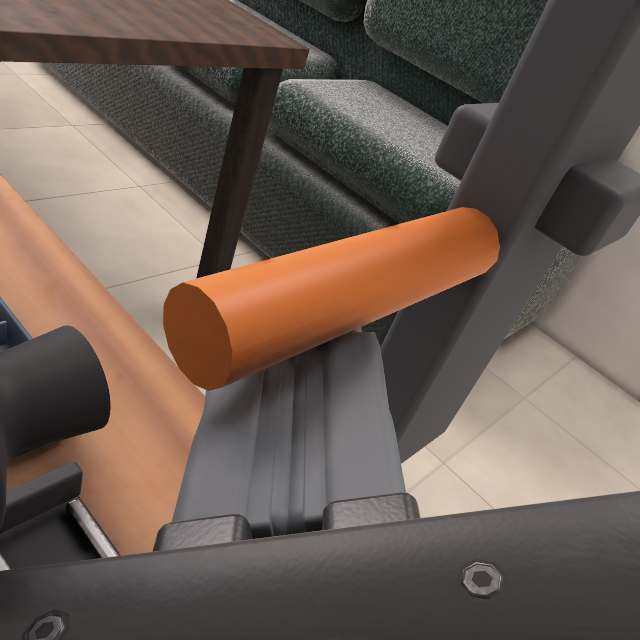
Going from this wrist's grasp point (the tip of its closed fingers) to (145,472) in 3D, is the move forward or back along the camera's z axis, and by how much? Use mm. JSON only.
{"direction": "forward", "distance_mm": 157}

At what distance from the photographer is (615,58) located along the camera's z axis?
0.124 metres

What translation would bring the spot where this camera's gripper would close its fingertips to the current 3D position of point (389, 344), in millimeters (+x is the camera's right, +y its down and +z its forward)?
(24, 5, 30)

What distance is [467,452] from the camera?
1554mm

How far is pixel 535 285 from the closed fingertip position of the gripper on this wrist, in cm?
8.3

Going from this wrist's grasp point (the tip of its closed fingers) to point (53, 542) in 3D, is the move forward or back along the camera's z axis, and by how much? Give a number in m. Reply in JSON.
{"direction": "forward", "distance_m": 0.107}

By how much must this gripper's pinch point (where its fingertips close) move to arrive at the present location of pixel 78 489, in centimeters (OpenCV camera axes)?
(-10.4, 7.3, 11.8)

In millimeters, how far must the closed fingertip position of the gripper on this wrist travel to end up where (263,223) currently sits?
1779

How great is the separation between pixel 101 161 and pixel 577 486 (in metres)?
1.816

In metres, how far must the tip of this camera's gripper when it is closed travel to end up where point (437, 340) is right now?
0.040

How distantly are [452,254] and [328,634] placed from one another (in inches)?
3.75

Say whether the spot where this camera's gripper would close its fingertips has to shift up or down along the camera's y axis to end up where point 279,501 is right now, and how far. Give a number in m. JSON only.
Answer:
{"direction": "down", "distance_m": 0.023}

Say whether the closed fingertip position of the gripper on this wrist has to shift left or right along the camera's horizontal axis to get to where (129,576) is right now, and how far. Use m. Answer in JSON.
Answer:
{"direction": "left", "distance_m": 0.017}

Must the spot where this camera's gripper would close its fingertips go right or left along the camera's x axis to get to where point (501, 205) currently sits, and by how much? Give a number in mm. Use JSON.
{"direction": "right", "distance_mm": 47}

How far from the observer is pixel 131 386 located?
35.1 cm

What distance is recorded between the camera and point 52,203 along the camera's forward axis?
6.063ft

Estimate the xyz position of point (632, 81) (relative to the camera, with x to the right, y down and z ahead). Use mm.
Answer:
(71, -54, 139)

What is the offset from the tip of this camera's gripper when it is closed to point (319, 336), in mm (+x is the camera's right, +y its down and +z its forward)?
(3, 1, -45)

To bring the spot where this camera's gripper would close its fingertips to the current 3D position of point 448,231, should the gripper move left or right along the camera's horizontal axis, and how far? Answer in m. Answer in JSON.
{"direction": "right", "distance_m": 0.032}

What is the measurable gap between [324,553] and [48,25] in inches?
38.30
